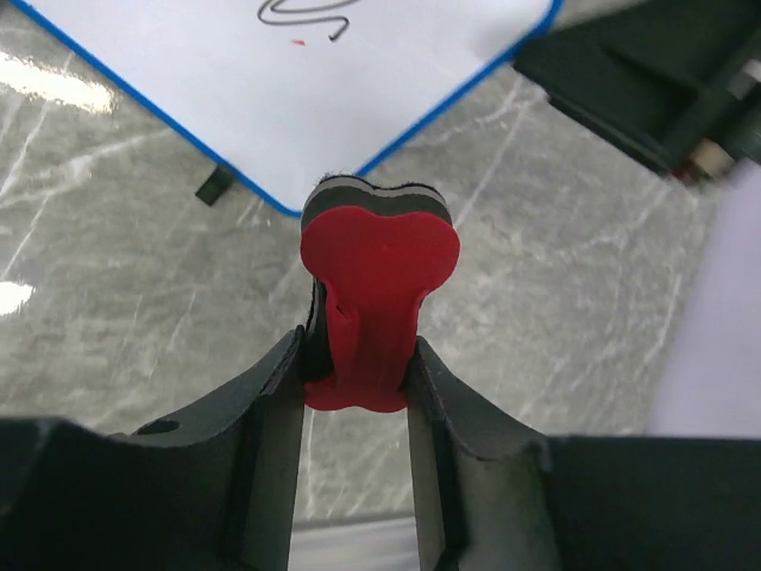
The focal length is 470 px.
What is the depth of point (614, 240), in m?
0.532
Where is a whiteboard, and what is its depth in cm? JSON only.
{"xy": [294, 92], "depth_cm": 26.4}
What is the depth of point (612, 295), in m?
0.554
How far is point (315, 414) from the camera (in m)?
0.398
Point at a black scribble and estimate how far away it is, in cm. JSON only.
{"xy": [274, 17], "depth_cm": 23.6}
